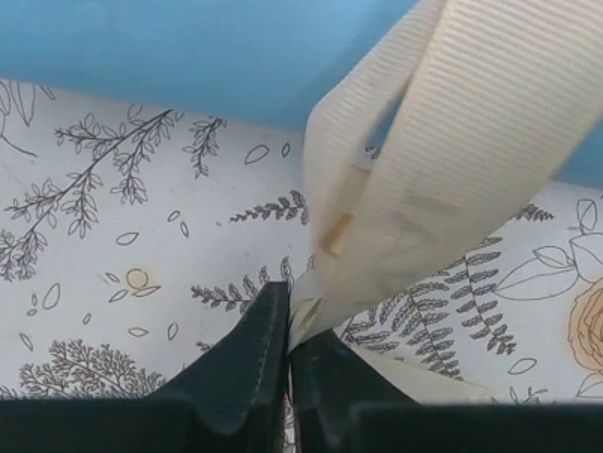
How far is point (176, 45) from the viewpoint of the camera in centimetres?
10.3

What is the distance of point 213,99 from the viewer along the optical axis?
112 millimetres

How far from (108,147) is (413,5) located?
4.78 inches

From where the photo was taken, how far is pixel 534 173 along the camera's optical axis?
0.275 ft

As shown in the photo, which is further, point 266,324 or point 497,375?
point 497,375

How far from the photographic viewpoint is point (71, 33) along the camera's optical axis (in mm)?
103

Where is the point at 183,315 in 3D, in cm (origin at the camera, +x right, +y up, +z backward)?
(-4.0, -3.0, -19.7)

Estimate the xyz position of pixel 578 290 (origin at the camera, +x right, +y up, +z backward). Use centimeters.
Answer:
(8.6, -2.0, -18.2)

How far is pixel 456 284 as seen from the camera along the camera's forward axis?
18.5 cm

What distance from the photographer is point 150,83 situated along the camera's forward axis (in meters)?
0.110

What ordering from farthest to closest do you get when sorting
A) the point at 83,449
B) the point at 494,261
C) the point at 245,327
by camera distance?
the point at 494,261 → the point at 245,327 → the point at 83,449

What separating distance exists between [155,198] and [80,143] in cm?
2.9

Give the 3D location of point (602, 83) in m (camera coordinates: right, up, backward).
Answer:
(0.040, 0.019, -0.078)

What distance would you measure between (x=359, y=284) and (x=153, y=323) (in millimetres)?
122

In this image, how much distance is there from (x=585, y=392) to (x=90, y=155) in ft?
0.580

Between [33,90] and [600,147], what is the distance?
0.524ft

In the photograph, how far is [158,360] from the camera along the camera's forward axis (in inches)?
7.97

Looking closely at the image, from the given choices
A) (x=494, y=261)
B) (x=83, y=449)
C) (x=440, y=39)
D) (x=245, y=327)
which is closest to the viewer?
(x=83, y=449)

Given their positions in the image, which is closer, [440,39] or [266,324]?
[440,39]

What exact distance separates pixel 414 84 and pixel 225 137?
0.350ft

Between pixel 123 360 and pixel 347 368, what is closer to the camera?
pixel 347 368

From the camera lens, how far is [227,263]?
0.191 metres

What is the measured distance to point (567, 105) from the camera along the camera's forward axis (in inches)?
3.11
